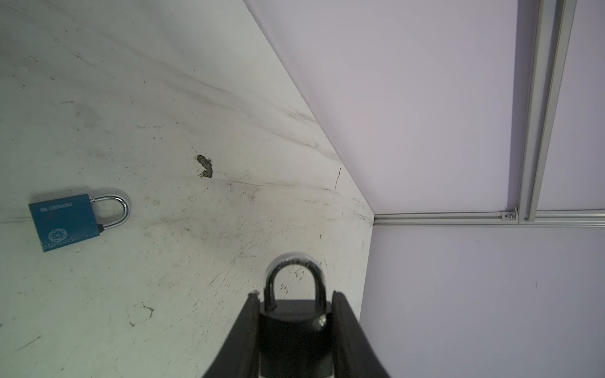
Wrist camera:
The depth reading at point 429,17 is 33.0 cm.
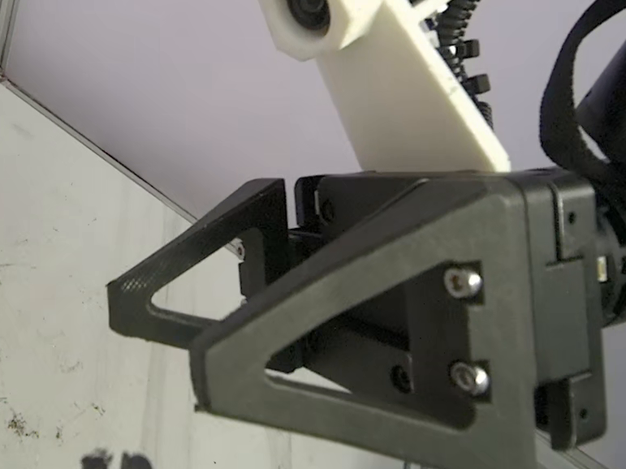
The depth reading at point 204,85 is 69.9 cm.
